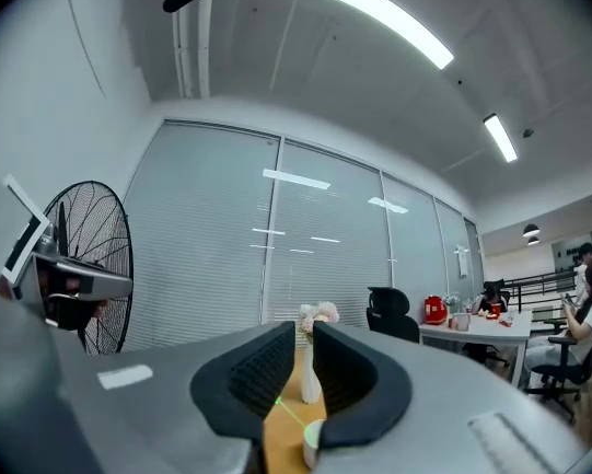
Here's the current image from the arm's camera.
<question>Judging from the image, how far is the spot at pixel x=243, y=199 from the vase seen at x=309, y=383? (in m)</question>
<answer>1.11</answer>
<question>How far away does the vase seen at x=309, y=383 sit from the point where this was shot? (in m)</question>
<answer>0.42</answer>
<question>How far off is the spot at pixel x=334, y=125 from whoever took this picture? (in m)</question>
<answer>1.69</answer>
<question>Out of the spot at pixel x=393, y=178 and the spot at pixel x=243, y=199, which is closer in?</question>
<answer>spot at pixel x=243, y=199</answer>
